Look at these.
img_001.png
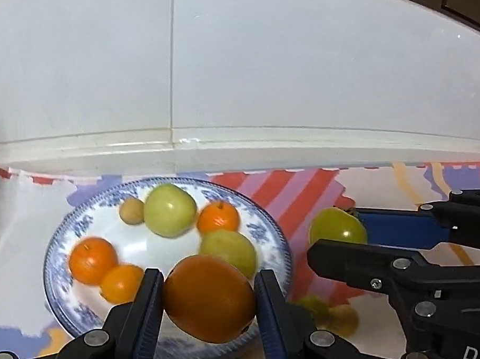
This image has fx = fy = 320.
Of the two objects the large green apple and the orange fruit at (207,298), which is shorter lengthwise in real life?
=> the orange fruit
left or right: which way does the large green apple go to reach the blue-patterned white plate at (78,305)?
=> left
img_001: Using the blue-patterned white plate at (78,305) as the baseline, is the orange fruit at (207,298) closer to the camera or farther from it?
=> closer
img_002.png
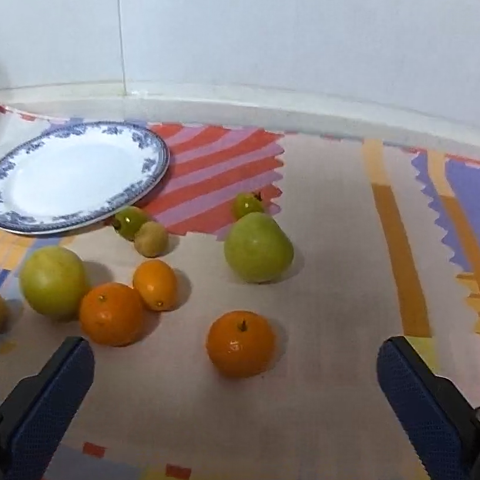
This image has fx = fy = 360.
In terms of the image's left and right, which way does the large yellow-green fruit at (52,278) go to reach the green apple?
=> right
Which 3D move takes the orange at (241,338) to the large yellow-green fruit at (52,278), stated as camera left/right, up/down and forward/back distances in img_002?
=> left by 12.1cm, up by 2.9cm and forward by 1.7cm
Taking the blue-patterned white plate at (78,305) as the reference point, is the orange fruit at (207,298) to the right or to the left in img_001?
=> right
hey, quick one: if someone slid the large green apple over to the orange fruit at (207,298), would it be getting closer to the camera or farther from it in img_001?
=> closer
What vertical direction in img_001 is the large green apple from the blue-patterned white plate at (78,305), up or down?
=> up
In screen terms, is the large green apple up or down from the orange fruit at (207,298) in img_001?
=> up
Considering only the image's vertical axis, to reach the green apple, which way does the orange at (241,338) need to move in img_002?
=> up
